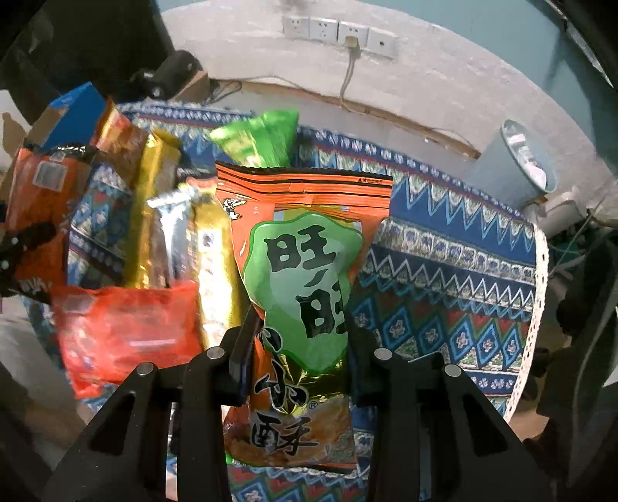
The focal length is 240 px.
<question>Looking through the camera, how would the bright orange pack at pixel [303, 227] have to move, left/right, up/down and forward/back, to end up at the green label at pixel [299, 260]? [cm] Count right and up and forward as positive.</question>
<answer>-0.2, -1.2, -0.4</answer>
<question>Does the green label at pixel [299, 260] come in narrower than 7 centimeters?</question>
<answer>Yes.</answer>
